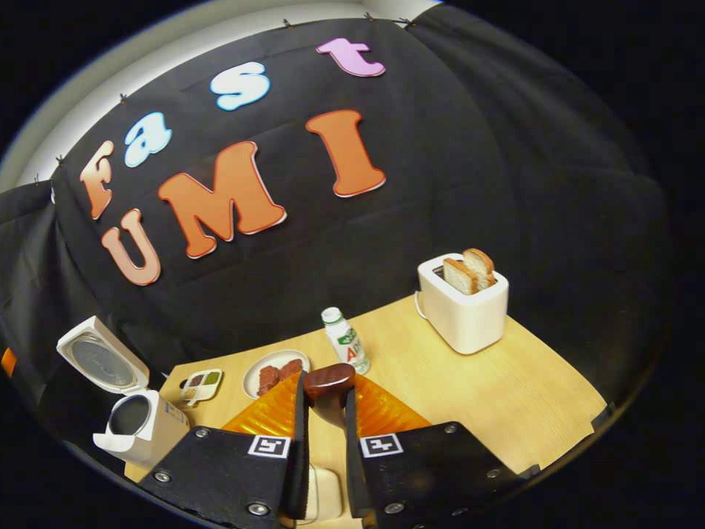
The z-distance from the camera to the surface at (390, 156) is 642 mm.
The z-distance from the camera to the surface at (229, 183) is 586 mm.
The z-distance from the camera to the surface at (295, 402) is 97 mm.
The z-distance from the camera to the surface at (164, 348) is 754 mm.
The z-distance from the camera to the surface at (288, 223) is 674 mm.
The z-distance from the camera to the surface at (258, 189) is 613 mm.
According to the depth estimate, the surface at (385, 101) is 568 mm from the camera.
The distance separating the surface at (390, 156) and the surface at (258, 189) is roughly 409 mm.
